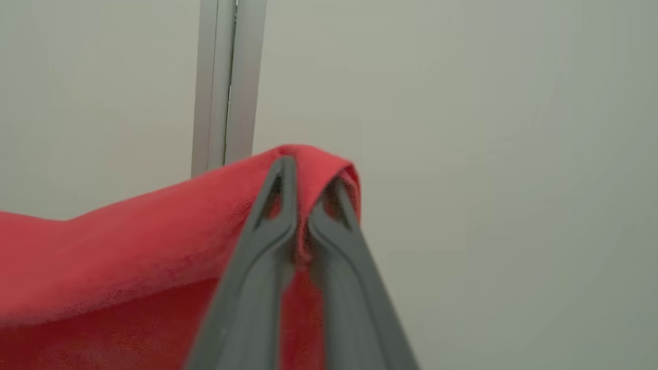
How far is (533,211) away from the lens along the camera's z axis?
0.484m

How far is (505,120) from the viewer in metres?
0.455

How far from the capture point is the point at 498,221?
0.487 metres

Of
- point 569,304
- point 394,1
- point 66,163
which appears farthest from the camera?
point 569,304

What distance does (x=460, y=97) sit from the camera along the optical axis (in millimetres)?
450

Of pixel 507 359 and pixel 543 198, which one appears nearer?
pixel 543 198

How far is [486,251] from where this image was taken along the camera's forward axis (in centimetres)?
49.8

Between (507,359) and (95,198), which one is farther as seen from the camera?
(507,359)

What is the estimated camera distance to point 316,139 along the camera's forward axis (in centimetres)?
46.3

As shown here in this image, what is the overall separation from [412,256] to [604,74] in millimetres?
297

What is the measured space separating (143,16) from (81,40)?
0.081m

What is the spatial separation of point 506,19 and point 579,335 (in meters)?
0.402

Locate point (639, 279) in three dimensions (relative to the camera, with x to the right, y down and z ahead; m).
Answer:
(0.379, 0.115, 0.508)

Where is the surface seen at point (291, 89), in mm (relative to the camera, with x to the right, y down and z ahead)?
(-43, -111, 451)

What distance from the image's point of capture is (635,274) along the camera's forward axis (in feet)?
1.661

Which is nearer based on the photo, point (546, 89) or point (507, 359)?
point (546, 89)

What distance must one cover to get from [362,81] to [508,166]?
19.5 cm

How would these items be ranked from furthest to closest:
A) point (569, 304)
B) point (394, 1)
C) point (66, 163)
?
point (569, 304) > point (66, 163) > point (394, 1)

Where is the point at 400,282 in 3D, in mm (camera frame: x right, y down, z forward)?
(87, 119, 508)

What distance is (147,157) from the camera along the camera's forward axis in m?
0.465

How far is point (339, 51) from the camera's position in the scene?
1.439 ft

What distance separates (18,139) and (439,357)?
1.949 feet

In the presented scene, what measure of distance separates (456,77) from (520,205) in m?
0.170
